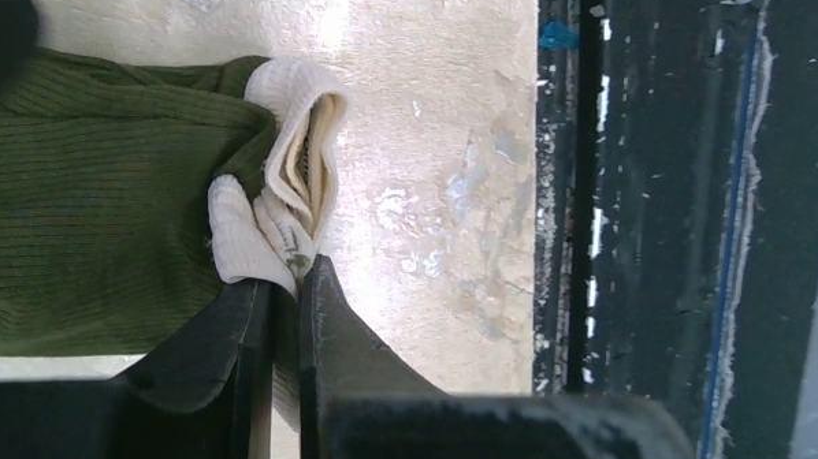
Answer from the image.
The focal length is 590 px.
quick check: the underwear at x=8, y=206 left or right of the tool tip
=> left
